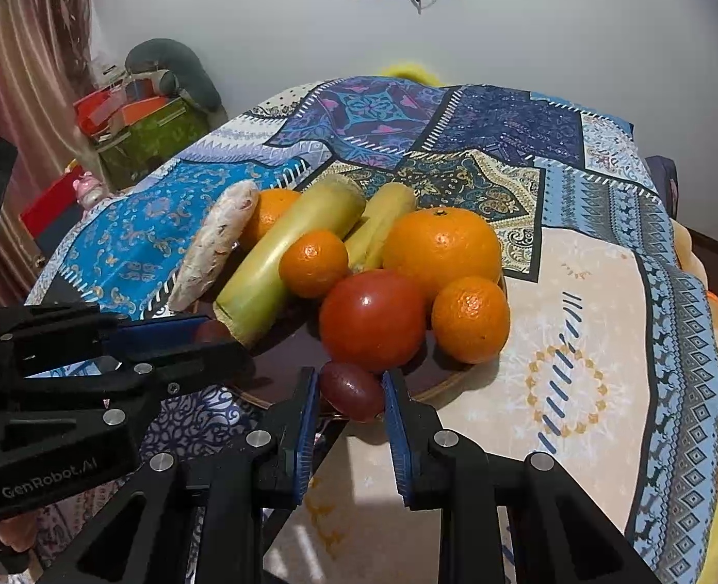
What's the camera's distance to the point at [544, 361] (centimetres)? Number only.

15.2

What distance separates the point at [618, 275] from the camera (centimetres)? Number only.

17.9

Distance of the point at [512, 141] from the lens (centimetres)? Number only.

32.0

